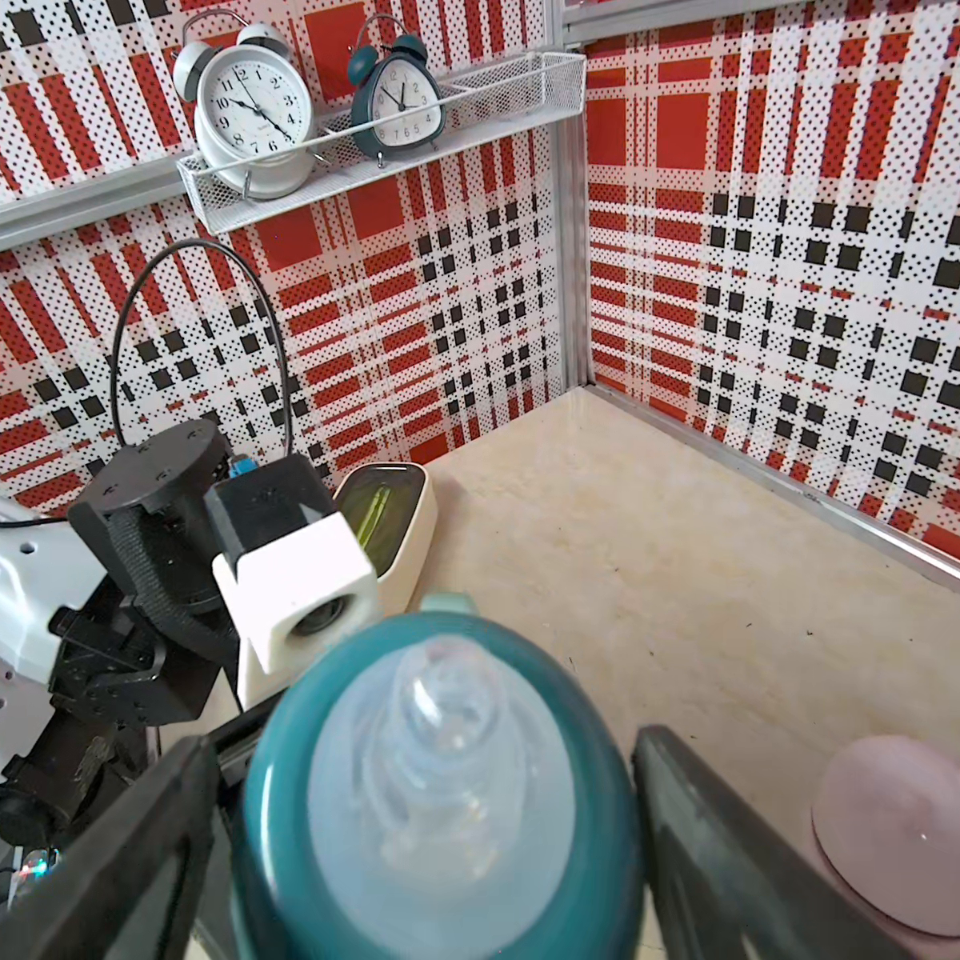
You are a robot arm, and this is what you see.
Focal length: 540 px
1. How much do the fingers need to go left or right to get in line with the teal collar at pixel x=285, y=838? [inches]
Left: 0.8 inches.
